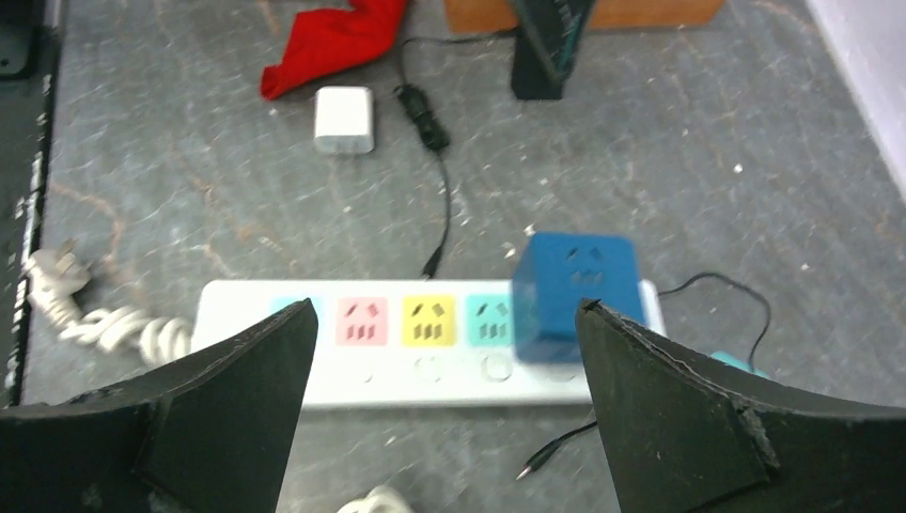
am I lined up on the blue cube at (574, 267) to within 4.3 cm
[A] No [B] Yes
[A] No
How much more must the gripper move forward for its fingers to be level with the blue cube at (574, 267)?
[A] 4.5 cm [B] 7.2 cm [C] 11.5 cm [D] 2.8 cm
[B] 7.2 cm
